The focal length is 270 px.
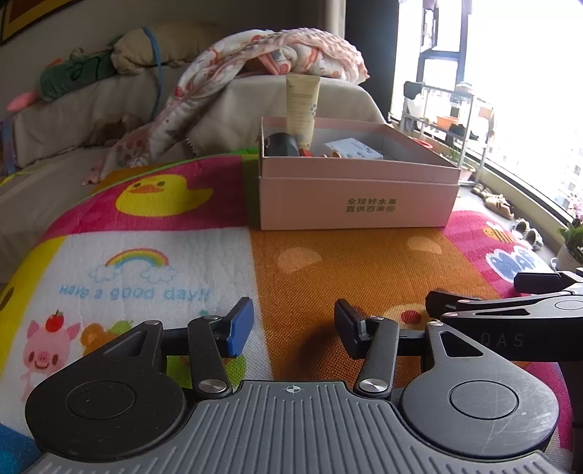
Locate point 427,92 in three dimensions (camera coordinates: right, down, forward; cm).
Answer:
(131.3, -144.4, 213.2)

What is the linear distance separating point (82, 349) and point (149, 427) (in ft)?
0.437

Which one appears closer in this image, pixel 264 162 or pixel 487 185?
pixel 264 162

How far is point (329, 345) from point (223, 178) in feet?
0.869

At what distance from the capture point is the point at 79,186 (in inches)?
20.09

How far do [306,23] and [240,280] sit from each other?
0.884 metres

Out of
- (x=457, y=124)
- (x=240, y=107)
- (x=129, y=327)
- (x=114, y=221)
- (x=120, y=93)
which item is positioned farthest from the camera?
(x=457, y=124)

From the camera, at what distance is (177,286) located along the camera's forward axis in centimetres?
18.1

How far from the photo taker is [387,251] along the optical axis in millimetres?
229

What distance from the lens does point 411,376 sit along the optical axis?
0.416 feet

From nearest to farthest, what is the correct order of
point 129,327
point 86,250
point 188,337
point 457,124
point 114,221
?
point 188,337
point 129,327
point 86,250
point 114,221
point 457,124

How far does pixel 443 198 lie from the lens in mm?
246

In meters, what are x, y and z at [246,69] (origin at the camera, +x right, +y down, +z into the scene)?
(-0.084, -0.314, 0.426)

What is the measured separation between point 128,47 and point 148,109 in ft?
0.923

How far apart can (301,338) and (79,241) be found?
226mm

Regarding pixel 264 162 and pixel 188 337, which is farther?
pixel 264 162

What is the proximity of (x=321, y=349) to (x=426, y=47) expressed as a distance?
127.20 inches

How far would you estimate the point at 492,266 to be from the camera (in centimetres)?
21.3

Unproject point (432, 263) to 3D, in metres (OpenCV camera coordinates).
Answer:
(0.123, 0.020, 0.216)

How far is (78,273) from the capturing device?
6.85 inches

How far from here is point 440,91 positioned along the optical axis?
190.4 cm

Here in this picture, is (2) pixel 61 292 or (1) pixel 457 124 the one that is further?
(1) pixel 457 124

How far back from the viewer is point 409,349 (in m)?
0.089
